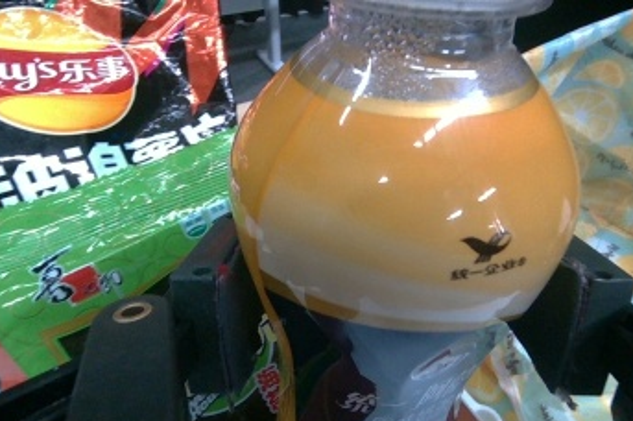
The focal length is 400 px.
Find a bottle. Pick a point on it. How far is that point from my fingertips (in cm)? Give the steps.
Where the fingertips would meet: at (381, 245), depth ≈ 11.2 cm
Bottle: at (406, 172), depth ≈ 5.9 cm
Ahead = object depth - fingertip depth = 5.9 - 11.2 = -5.3 cm
Right of the fingertips ≈ -0.1 cm
Down from the fingertips ≈ -1.4 cm
Distance = sqrt(ahead^2 + right^2 + down^2) = sqrt((-5.3)^2 + (-0.1)^2 + (-1.4)^2) = 5.5 cm
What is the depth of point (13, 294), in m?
0.12
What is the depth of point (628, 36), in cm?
25.3
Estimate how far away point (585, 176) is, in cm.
33.2
